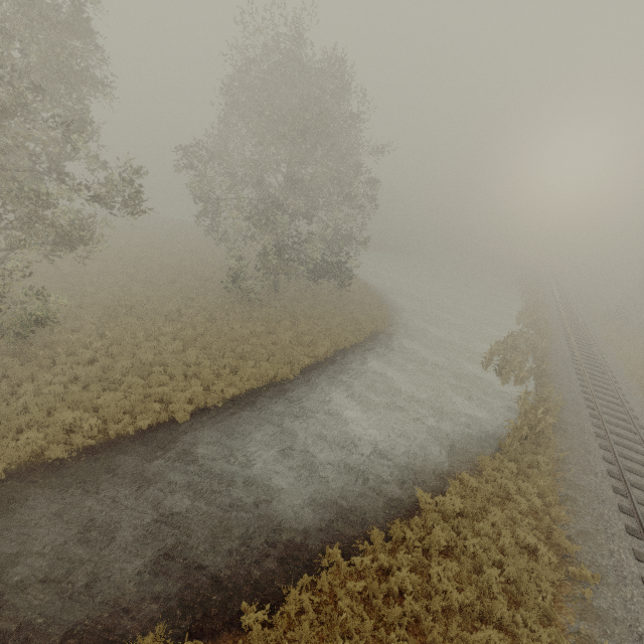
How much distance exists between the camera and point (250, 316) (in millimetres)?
22312

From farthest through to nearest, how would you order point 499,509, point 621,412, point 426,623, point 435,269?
point 435,269
point 621,412
point 499,509
point 426,623

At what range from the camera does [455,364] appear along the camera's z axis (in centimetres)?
2202

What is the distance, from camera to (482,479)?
484 inches

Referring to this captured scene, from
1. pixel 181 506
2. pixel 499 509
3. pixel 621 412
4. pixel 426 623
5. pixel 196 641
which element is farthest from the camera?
pixel 621 412

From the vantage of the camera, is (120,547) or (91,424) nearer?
(120,547)

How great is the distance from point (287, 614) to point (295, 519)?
7.88ft

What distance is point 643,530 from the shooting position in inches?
417

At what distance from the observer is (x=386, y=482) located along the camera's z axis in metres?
11.7

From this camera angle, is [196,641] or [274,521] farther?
[274,521]

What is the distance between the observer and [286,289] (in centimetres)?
2870

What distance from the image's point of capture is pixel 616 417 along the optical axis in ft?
56.8

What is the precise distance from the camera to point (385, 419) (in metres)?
15.2

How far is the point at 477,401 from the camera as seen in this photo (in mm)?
18016

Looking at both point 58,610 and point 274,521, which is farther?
point 274,521

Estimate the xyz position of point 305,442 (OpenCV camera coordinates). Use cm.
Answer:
(-67, 482, 1291)

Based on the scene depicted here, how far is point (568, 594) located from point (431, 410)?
8.34 meters

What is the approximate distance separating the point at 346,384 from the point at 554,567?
1028 centimetres

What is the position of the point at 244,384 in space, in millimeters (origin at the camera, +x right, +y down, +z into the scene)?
(-3724, 3003, 15375)

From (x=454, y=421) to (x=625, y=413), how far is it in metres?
10.5
